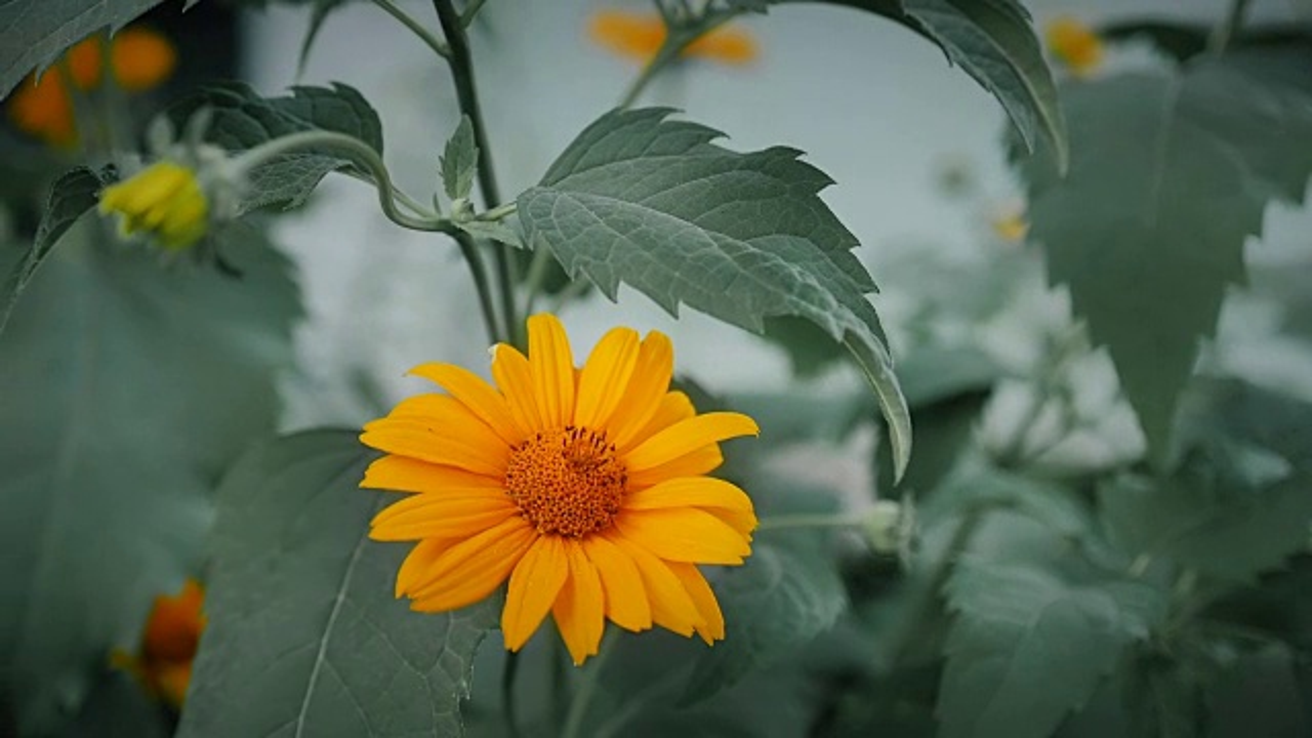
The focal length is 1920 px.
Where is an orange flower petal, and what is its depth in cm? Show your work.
Location: (683, 536)
Edge pixels: (616, 521), (751, 550)
Size in the image = √((751 − 616)² + (550 − 521)²) = 138 px
Physical size ≈ 2.2 cm
Distance = focal length × physical size ÷ size in the image = 1920 × 2.2 ÷ 138 = 30.6 cm
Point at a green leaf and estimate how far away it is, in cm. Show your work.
Location: (712, 236)
Edge pixels: (560, 158), (884, 339)
Size in the image = √((884 − 560)² + (339 − 158)²) = 371 px
Physical size ≈ 5.8 cm
Distance = focal length × physical size ÷ size in the image = 1920 × 5.8 ÷ 371 = 30.0 cm
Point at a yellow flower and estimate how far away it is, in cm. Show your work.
Location: (562, 488)
Edge pixels: (361, 439), (755, 521)
Size in the image = √((755 − 361)² + (521 − 439)²) = 402 px
Physical size ≈ 6.4 cm
Distance = focal length × physical size ÷ size in the image = 1920 × 6.4 ÷ 402 = 30.6 cm
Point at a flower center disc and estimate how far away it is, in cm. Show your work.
Location: (566, 480)
Edge pixels: (507, 470), (622, 490)
Size in the image = √((622 − 507)² + (490 − 470)²) = 117 px
Physical size ≈ 1.9 cm
Distance = focal length × physical size ÷ size in the image = 1920 × 1.9 ÷ 117 = 31.2 cm
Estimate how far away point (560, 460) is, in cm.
30.5
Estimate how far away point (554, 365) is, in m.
0.31
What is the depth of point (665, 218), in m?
0.30
